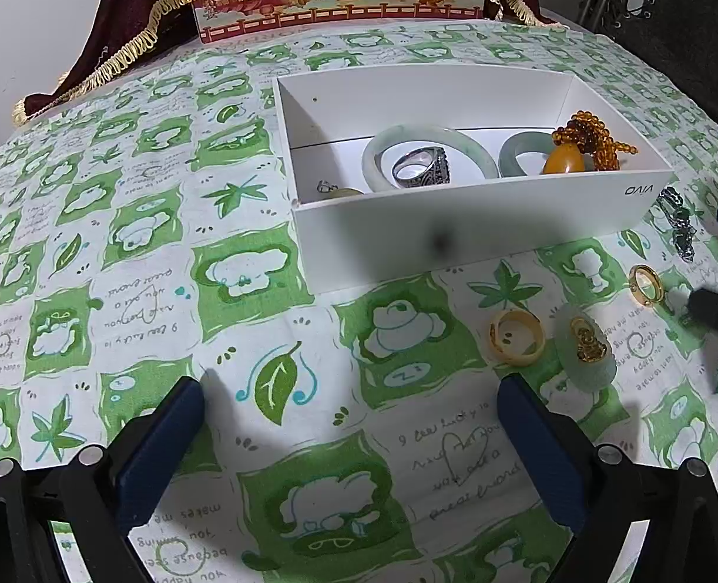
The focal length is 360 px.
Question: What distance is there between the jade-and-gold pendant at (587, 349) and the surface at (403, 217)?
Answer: 89mm

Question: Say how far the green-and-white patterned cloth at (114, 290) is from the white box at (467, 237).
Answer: 146mm

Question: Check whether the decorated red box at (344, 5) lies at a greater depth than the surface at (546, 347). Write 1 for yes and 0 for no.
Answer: 1

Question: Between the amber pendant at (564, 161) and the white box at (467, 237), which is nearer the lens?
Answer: The white box

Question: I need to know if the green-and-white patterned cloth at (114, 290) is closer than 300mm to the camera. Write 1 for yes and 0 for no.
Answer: 1

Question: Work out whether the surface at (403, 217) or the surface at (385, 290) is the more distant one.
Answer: The surface at (385, 290)

